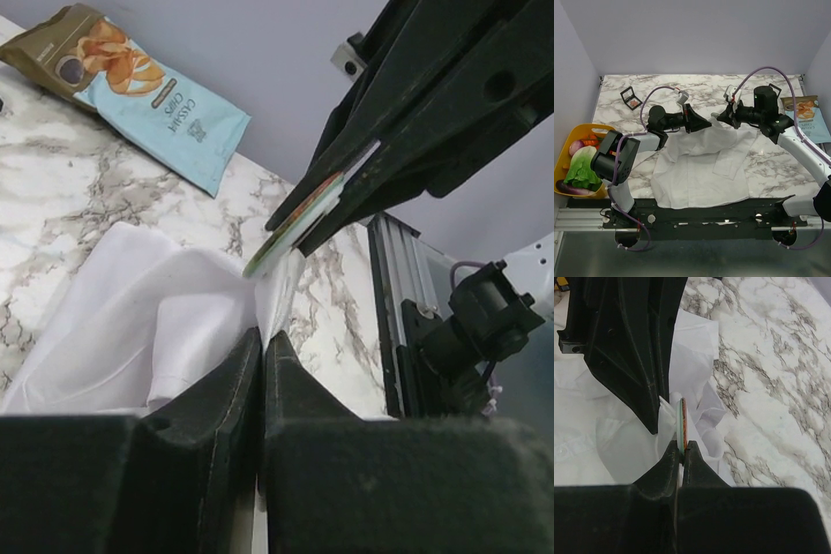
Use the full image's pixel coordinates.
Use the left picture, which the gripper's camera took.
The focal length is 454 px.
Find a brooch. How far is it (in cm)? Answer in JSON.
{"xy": [291, 228], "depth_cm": 14.1}
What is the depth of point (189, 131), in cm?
58.8
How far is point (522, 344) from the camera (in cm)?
45.9
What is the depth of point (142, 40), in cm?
62.7
